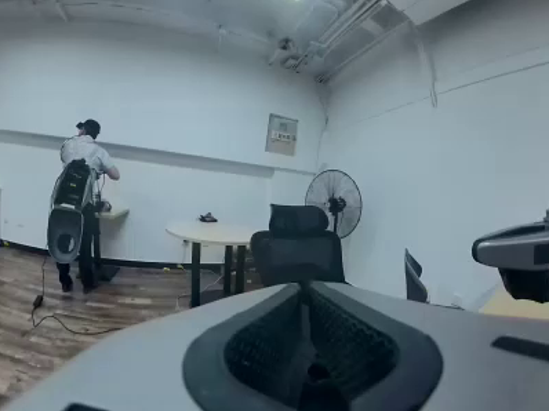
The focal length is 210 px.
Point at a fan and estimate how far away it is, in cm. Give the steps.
Position in the image: (334, 192)
Edges: (315, 178), (358, 220)
Span in pixels = sqrt((358 - 315)**2 + (220 - 178)**2) = 60 px
Real span ~ 69.8 cm
Distance from the camera = focal length * real span / span in pixels = 210 * 69.8 / 60 = 244.3 cm
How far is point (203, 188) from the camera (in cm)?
250.6
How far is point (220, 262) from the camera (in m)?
2.568
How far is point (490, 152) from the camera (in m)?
1.221
